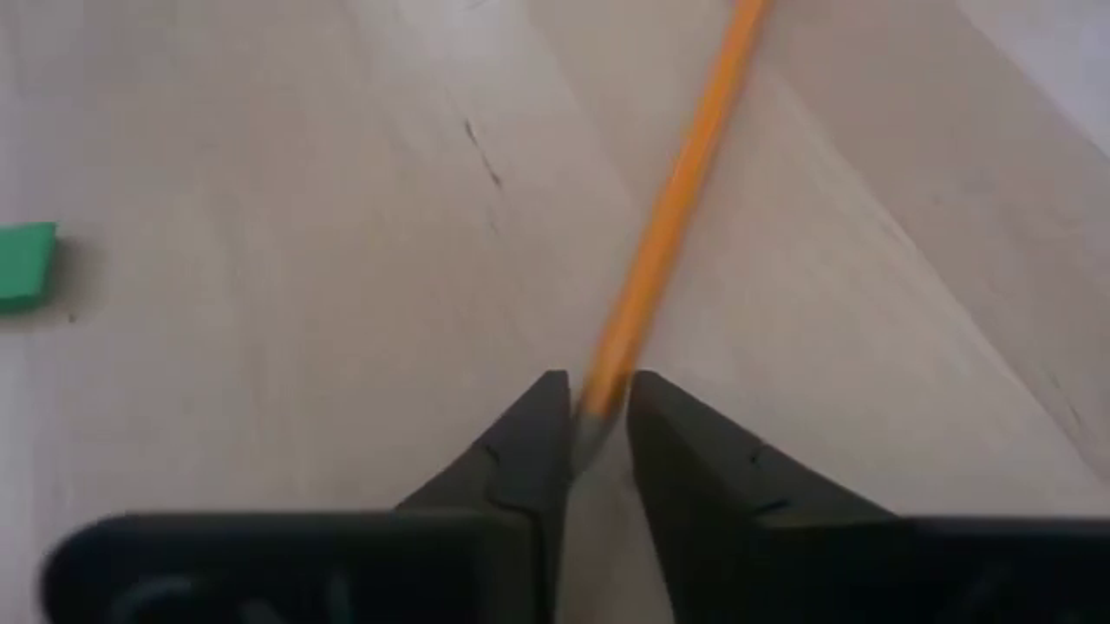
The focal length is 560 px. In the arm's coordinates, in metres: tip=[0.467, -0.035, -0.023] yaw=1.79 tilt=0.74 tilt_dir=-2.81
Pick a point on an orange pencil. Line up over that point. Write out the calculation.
Orange pencil: at (668, 241)
Where the gripper would land: (610, 413)
Error right in the picture ~ 0.015 m
Error up in the picture ~ 0.039 m
Picture right, in the arm's axes = (cos(yaw), sin(yaw)) = (cos(1.79), sin(1.79)) = (-0.217, 0.976)
Picture up, in the arm's axes = (-sin(yaw), cos(yaw)) = (-0.976, -0.217)
Move = error right * picture right + error up * picture up = 0.015 * (-0.217, 0.976) + 0.039 * (-0.976, -0.217) = (-0.041, 0.006) m
Goal = tip + move = (0.467, -0.035) + (-0.041, 0.006) = (0.426, -0.029) m
Distance to move = sqrt((-0.041)**2 + 0.006**2) = 0.041 m
Lined up already (within 0.02 m)? 0.041 >= 0.02, so no
